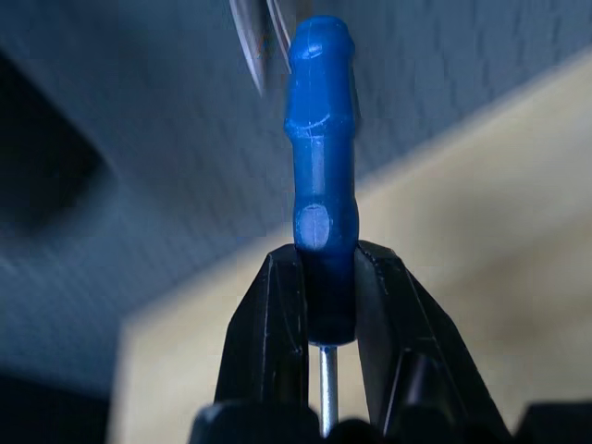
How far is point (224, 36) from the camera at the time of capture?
0.209m

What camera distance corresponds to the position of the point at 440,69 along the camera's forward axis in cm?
25.4

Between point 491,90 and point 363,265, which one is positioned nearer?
point 363,265

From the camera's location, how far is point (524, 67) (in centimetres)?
26.2

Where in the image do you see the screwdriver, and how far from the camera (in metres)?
(323, 186), 0.097 metres

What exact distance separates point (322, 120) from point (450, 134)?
227 mm

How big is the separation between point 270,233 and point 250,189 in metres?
0.055

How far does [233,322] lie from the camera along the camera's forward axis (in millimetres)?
72

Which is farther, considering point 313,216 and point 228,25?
point 228,25

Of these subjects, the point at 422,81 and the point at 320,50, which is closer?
the point at 320,50

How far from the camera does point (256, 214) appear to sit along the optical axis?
32.1cm

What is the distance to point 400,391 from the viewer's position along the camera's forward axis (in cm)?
6.7

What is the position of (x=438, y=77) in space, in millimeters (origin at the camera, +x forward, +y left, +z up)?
(258, -102, 106)

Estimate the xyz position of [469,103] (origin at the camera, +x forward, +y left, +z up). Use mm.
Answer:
(276, -133, 93)

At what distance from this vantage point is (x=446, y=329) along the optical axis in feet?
0.226

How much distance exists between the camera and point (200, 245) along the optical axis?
33.7 cm

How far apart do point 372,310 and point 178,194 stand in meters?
0.244

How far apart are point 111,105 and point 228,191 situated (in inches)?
4.12
